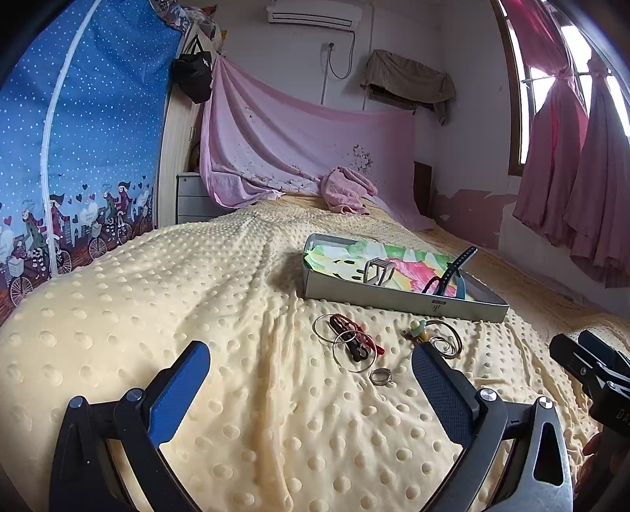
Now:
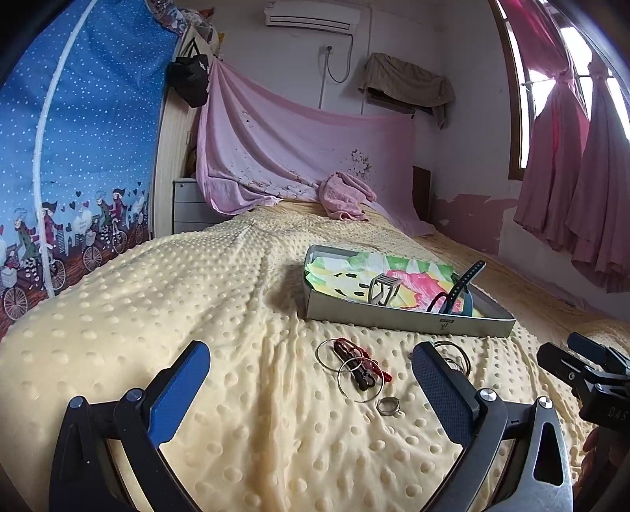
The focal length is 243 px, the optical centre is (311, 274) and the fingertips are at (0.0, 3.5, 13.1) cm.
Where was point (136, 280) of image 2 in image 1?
[146, 260]
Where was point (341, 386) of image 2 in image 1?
[336, 356]
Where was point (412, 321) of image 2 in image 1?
[405, 302]
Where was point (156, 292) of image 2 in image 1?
[165, 270]
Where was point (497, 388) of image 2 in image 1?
[488, 367]
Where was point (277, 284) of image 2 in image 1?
[278, 268]
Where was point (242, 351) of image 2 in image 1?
[244, 321]
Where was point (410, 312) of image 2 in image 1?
[403, 292]
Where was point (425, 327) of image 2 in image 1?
[418, 309]
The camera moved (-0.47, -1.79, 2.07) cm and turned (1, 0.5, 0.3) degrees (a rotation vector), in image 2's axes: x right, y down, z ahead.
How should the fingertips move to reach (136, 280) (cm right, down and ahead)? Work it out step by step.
In image 1: (146, 260)
Lens distortion: too large to triangulate
Depth by eye ≈ 21.6 cm
Right of the camera ≈ -19.2 cm
Down from the camera ≈ 0.6 cm
From the fingertips = (right, down, depth) - fingertips = (-19.2, 0.6, 21.6) - (0.0, 3.5, 13.1) = (-19.2, -2.9, 8.5) cm
Is that point where the fingertips would close? no
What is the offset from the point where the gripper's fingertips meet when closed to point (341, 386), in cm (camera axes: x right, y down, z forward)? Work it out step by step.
In image 1: (336, 356)
Lens distortion: too large to triangulate
Depth by eye ≈ 19.4 cm
Right of the camera ≈ 2.6 cm
Down from the camera ≈ 9.7 cm
From the fingertips = (right, down, depth) - fingertips = (2.6, 9.7, 19.4) - (0.0, 3.5, 13.1) = (2.6, 6.2, 6.3) cm
Is that point where the fingertips would close? no
